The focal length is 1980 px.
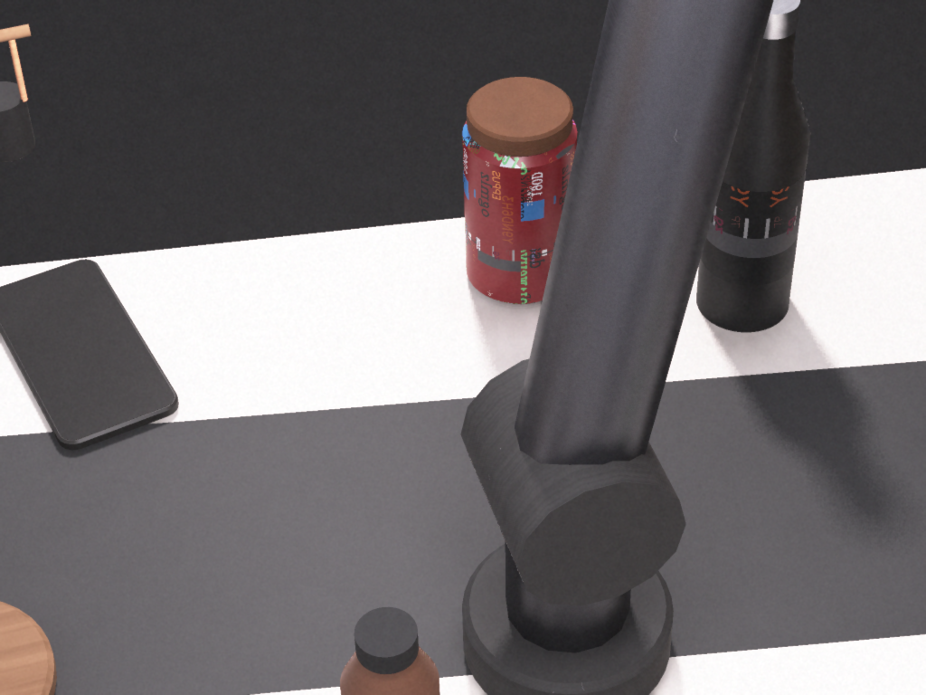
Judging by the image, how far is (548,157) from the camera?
47.42 inches

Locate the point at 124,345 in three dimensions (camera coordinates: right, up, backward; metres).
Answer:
(-0.214, 0.001, -1.253)

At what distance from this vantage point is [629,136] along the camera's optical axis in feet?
2.705

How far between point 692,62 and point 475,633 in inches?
14.81

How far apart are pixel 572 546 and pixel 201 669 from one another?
245 millimetres

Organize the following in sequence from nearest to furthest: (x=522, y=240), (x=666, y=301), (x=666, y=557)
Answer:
(x=666, y=301), (x=666, y=557), (x=522, y=240)

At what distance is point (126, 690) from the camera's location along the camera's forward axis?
3.503 feet

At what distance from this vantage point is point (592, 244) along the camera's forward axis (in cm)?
86.4

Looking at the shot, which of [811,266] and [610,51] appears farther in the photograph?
[811,266]

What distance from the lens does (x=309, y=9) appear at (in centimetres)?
302.6

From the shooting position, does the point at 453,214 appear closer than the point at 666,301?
No

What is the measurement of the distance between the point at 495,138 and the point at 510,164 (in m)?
0.019

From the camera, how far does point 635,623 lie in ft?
3.444

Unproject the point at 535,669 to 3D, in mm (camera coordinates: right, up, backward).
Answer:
(38, -167, -1029)

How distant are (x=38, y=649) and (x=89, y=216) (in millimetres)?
1663

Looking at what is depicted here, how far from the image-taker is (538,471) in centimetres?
94.9

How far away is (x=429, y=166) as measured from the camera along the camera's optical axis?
2741 mm
